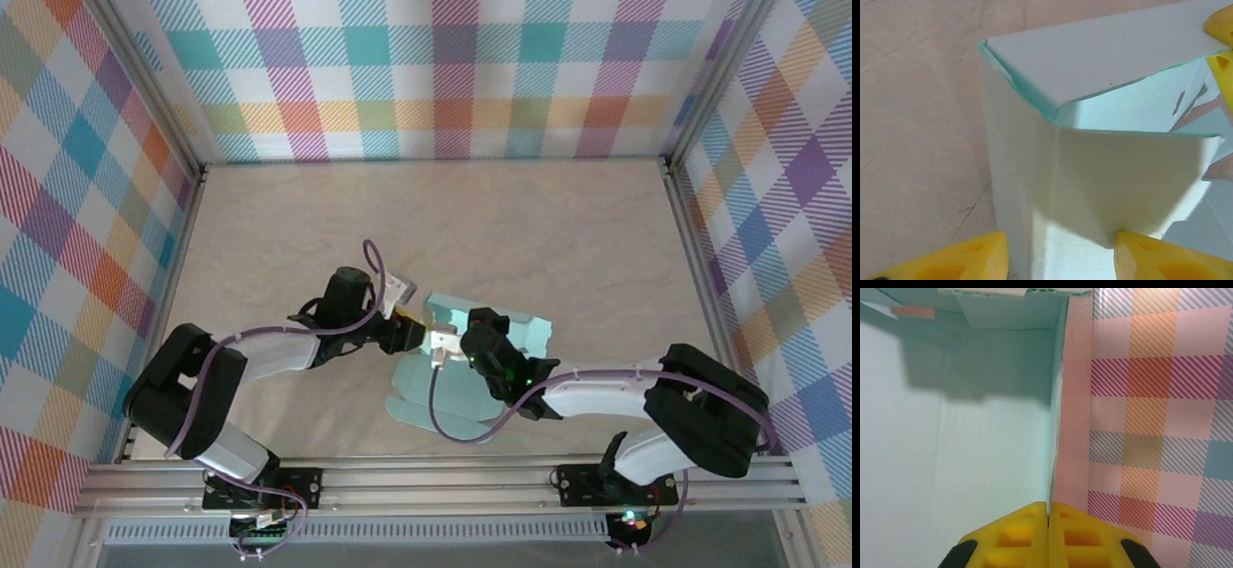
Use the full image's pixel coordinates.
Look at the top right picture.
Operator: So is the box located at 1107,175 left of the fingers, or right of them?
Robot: Right
